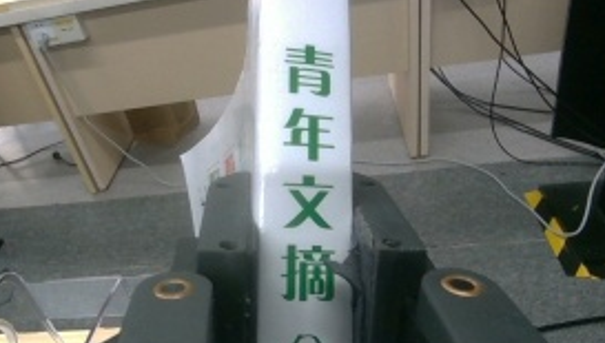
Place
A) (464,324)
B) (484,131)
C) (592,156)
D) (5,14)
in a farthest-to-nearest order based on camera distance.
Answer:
(484,131), (592,156), (5,14), (464,324)

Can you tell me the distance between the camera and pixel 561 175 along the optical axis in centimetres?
153.2

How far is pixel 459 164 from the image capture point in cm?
163.6

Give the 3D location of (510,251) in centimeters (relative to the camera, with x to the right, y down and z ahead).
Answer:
(53.9, 21.0, 132.1)

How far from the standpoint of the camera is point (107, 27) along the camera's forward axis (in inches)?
55.01

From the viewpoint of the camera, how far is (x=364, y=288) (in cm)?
8.6

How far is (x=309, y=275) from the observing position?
9.1 cm

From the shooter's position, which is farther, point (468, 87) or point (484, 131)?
point (468, 87)

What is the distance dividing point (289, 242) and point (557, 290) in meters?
1.29

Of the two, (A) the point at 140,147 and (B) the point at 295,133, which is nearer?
(B) the point at 295,133

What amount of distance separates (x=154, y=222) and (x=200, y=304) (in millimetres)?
1610

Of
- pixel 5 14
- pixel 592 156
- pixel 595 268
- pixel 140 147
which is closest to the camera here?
pixel 595 268

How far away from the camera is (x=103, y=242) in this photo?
153.8 centimetres

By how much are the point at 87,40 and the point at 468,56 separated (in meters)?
1.15

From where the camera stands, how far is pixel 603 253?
4.119ft

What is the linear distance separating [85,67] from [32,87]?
21.9cm

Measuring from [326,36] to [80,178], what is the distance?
1997mm

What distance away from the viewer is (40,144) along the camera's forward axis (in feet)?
7.09

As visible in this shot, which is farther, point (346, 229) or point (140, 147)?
point (140, 147)

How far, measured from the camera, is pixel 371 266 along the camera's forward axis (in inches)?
3.28

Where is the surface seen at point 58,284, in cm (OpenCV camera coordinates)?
(-15.7, 7.3, 29.4)

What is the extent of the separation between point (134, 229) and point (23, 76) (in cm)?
62.5

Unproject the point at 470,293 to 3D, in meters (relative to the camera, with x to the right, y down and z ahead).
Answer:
(0.024, 0.018, 0.072)
